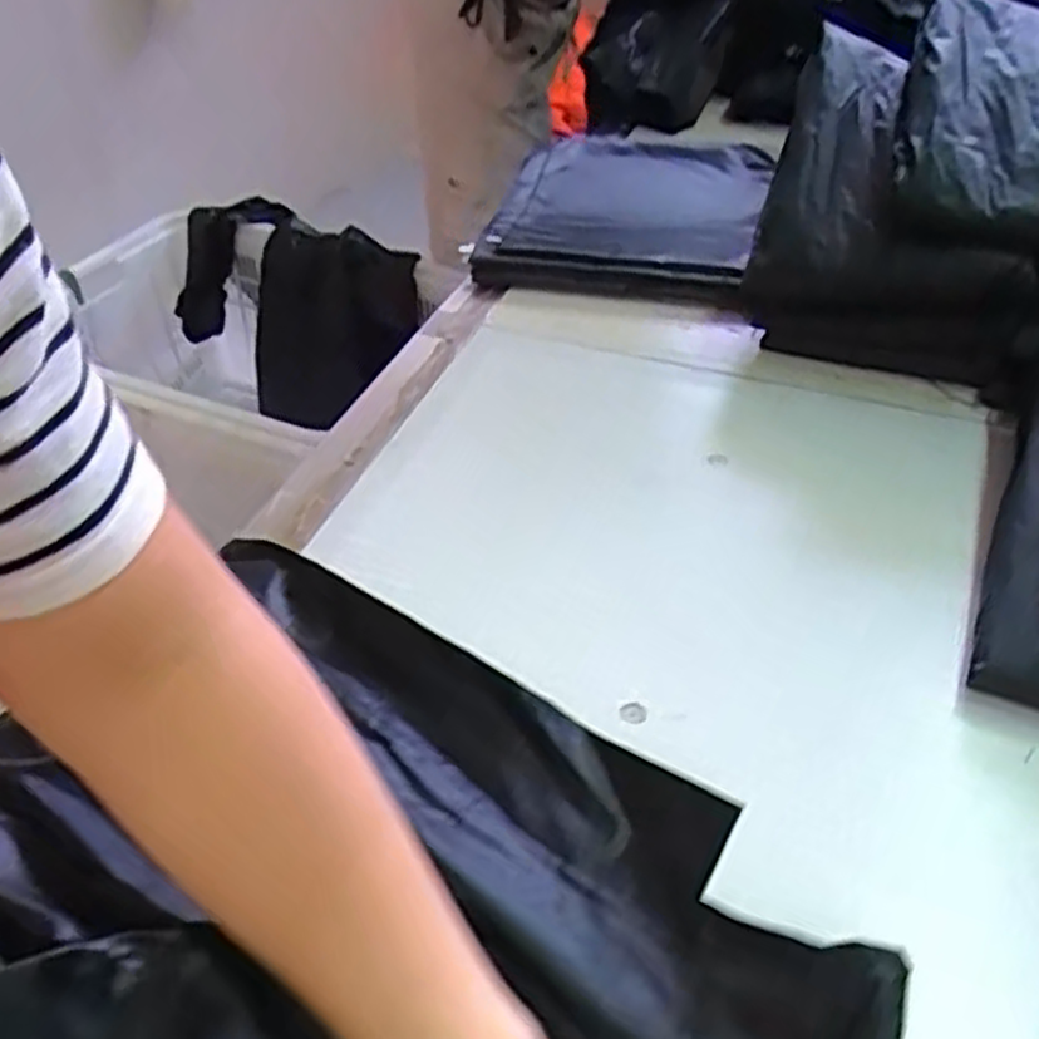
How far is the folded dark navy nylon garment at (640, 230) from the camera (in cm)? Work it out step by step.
Opposite edges: (484, 228), (753, 245)
Real span ~ 28.7 cm
Span in the image = sqrt((753 - 484)**2 + (245 - 228)**2) = 270 px
Focal length ~ 940 px
Distance = focal length * real span / span in the image = 940 * 28.7 / 270 = 99.9 cm
